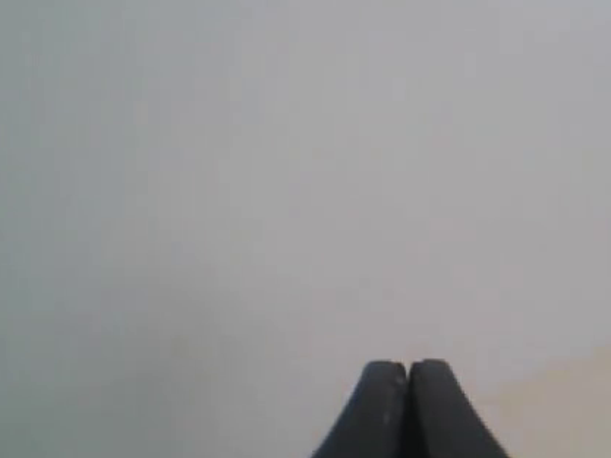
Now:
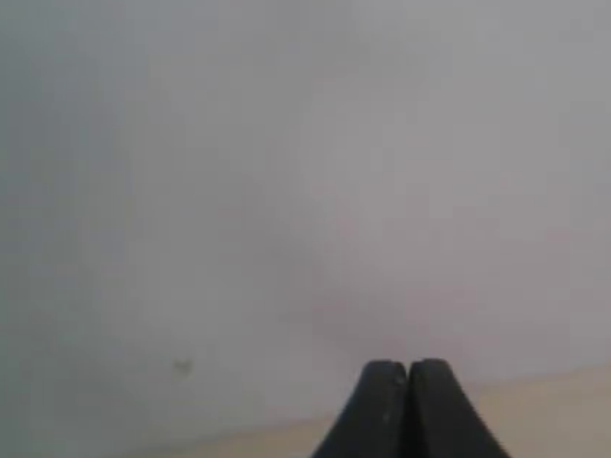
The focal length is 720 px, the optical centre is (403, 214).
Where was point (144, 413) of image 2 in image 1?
out of view
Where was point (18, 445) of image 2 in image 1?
out of view
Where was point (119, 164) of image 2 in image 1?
out of view
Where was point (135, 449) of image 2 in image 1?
out of view
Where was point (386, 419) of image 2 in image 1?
on the gripper
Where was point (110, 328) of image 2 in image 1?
out of view
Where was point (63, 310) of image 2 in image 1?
out of view
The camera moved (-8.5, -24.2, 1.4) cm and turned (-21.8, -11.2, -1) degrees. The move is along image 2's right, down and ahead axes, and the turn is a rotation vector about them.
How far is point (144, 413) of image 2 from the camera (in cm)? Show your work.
Match in image 1: out of view, so can't triangulate
Depth ≈ 78.7 cm
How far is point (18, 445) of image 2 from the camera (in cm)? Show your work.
Match in image 1: out of view, so can't triangulate
Depth ≈ 82.4 cm
